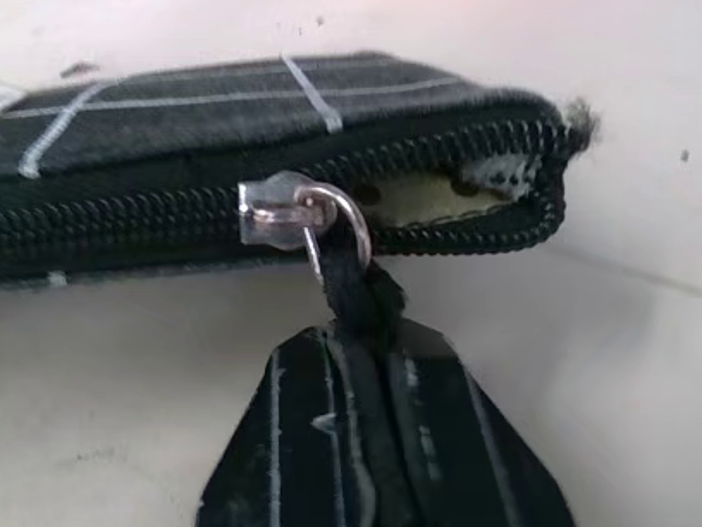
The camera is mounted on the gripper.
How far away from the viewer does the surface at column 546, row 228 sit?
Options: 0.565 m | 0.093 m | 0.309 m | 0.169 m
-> 0.093 m
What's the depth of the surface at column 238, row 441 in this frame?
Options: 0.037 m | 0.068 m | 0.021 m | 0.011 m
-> 0.068 m
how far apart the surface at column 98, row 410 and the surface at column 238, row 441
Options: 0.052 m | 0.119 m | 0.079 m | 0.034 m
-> 0.079 m
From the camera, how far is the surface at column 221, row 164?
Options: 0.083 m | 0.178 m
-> 0.083 m
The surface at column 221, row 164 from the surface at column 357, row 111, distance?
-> 0.020 m
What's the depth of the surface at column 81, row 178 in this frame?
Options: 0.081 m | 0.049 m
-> 0.081 m
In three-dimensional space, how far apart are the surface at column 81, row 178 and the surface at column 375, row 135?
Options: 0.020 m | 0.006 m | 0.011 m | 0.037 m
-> 0.037 m
